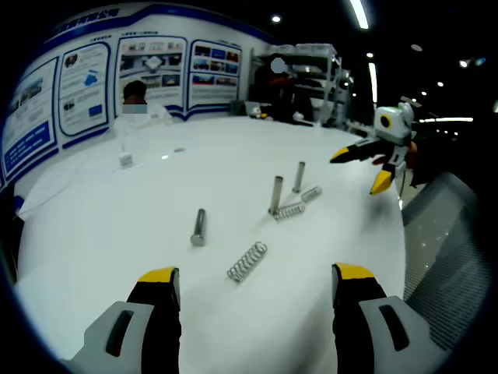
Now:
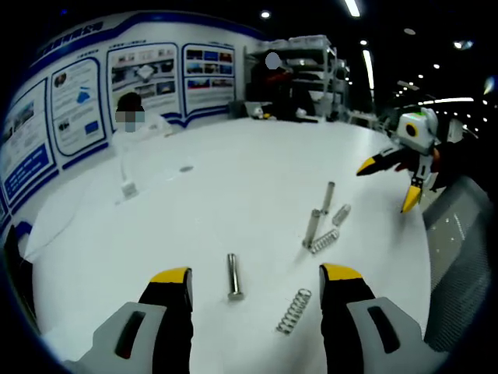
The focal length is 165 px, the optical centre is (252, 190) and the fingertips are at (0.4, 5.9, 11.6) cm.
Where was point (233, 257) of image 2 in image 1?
[204, 213]
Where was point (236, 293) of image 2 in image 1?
[197, 237]
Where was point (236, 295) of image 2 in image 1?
[198, 240]
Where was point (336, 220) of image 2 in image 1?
[305, 197]
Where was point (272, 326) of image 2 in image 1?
[224, 272]
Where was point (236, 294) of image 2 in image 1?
[198, 238]
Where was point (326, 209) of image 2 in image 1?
[297, 189]
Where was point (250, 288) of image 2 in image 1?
[211, 238]
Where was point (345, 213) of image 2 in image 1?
[316, 193]
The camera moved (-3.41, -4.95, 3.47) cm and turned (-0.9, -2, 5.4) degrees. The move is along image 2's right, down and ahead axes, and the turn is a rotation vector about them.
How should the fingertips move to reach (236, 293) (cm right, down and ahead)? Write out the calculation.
Match in image 1: (197, 237)
Lens distortion: too large to triangulate
Depth: about 14.4 cm
Right of the camera: about -1.6 cm
Down from the camera: about 10.4 cm
From the fingertips = (right, down, depth) - fingertips = (-1.6, 10.4, 14.4) - (0.4, 5.9, 11.6) = (-2.0, 4.5, 2.8) cm
Would closing now pinch that exact spot? no
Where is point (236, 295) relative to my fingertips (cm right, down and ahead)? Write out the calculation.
Match in image 1: (198, 240)
Lens distortion: too large to triangulate
Depth: about 14.6 cm
Right of the camera: about -1.6 cm
Down from the camera: about 10.8 cm
From the fingertips = (right, down, depth) - fingertips = (-1.6, 10.8, 14.6) - (0.4, 5.9, 11.6) = (-2.0, 4.9, 3.0) cm
Would closing now pinch that exact spot? no
